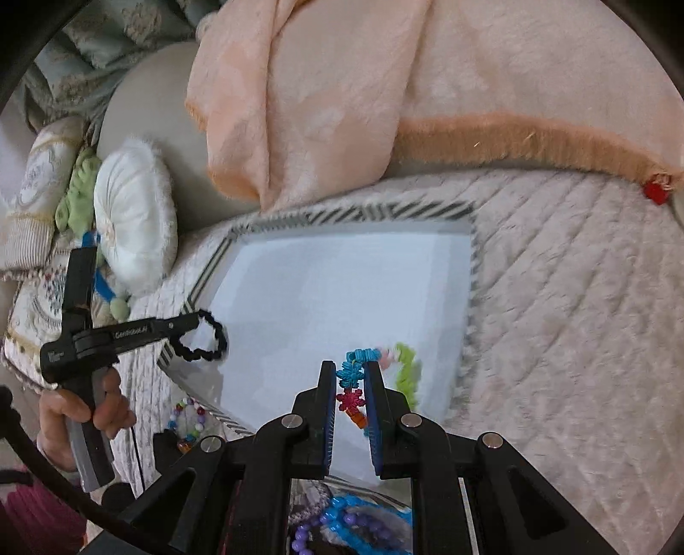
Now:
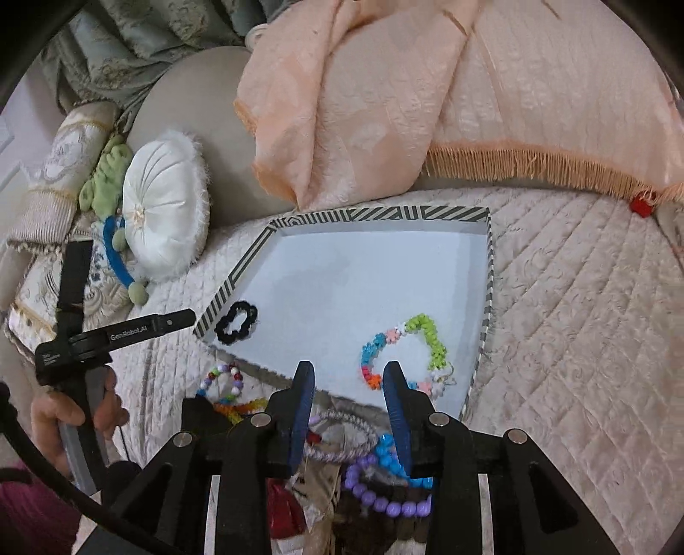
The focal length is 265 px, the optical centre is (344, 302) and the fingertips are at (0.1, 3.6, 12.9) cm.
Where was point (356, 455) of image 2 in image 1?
[312, 514]
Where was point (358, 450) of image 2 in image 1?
[313, 509]
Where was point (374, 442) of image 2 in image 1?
[325, 502]
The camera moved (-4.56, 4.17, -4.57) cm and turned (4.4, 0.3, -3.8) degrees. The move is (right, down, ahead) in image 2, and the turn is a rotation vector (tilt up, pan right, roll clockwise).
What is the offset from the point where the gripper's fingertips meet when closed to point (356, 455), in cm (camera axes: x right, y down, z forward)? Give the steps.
Same point in image 1: (312, 514)
Lens distortion: too large to triangulate
Depth by eye ~ 16.6 cm
Right of the camera ~ 0.9 cm
Down from the camera ~ 10.9 cm
From the fingertips = (right, down, depth) - fingertips = (0.9, 10.9, 16.6) - (0.1, 3.6, 12.9) = (0.8, 7.3, 3.7) cm
Between the fingers? no
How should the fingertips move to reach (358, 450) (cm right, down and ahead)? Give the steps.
Same point in image 1: (313, 509)
Lens distortion: too large to triangulate
Depth by eye ~ 17.0 cm
Right of the camera ~ 1.0 cm
Down from the camera ~ 10.7 cm
From the fingertips = (right, down, depth) - fingertips = (1.0, 10.7, 17.0) - (0.1, 3.6, 12.9) = (0.9, 7.1, 4.1) cm
Between the fingers? no
